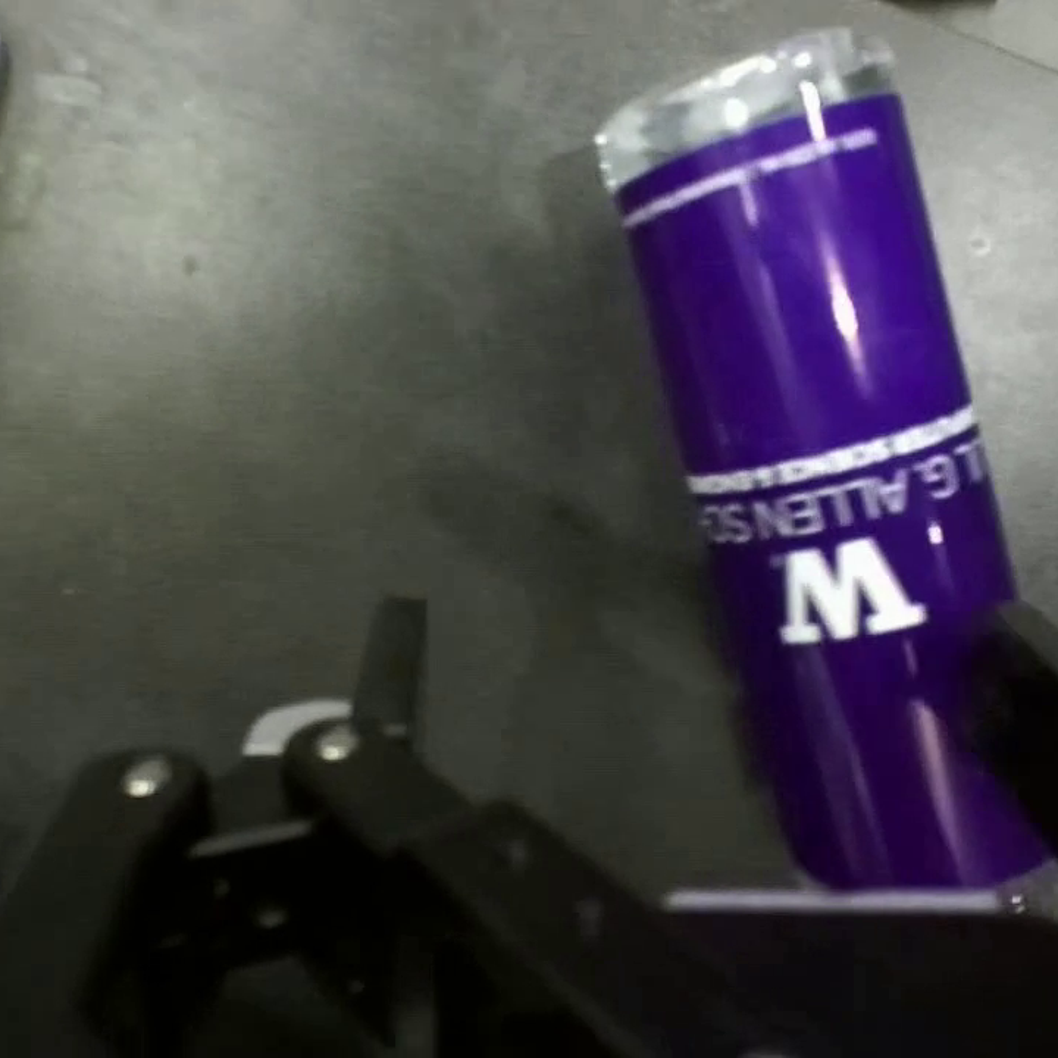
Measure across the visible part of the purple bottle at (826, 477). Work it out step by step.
Physical size ≈ 4.5 cm
Opposite edges: (696, 508), (982, 440)
Size in pixels = √((982 − 696)² + (508 − 440)²) = 294 px
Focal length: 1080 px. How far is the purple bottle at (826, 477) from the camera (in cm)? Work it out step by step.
Distance = focal length × physical size ÷ size in pixels = 1080 × 4.5 ÷ 294 = 16.5 cm
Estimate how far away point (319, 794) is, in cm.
10.7
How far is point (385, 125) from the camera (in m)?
0.203
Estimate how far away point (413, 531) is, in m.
0.214
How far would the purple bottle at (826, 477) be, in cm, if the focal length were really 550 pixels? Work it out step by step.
Distance = focal length × physical size ÷ size in pixels = 550 × 4.5 ÷ 294 = 8.4 cm
